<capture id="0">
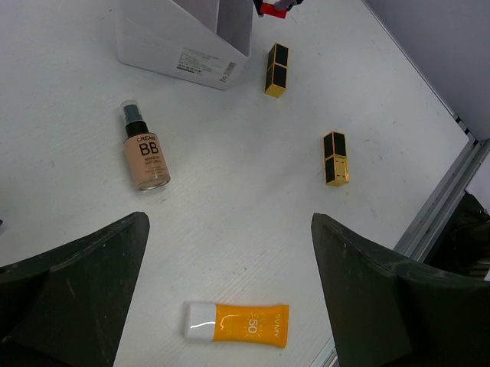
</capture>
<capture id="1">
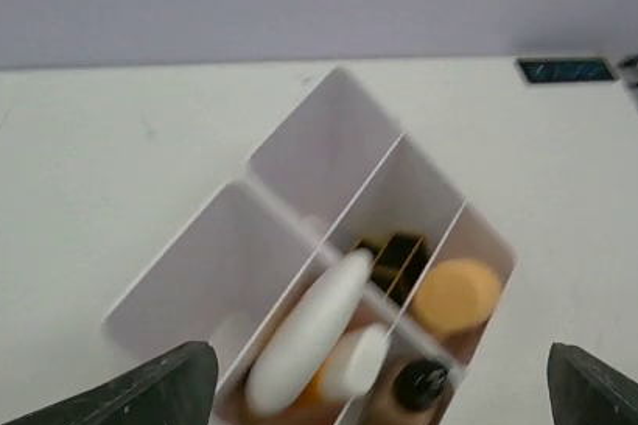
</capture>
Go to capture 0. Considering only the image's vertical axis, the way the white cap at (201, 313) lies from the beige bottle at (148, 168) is down.
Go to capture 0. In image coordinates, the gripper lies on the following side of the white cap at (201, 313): right.
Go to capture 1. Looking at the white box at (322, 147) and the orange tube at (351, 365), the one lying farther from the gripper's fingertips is the white box.
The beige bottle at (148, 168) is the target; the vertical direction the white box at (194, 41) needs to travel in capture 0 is down.
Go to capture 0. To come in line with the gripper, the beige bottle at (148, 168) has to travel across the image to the right.
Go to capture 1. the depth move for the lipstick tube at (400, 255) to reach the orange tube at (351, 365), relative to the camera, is closer
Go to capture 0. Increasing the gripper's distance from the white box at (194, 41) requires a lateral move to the right.
